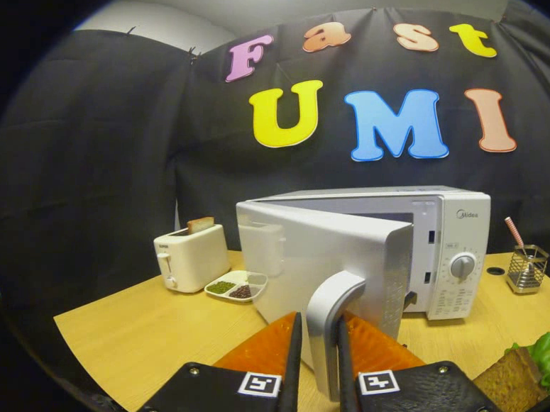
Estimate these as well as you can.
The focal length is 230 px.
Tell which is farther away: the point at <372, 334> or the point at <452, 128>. The point at <452, 128>.
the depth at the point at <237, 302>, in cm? 49.4 cm.
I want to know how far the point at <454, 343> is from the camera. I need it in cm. 20.3 cm.
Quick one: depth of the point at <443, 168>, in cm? 58.0 cm.
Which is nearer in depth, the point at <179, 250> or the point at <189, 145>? The point at <179, 250>.
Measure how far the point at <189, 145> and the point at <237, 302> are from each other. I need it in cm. 86.7 cm.
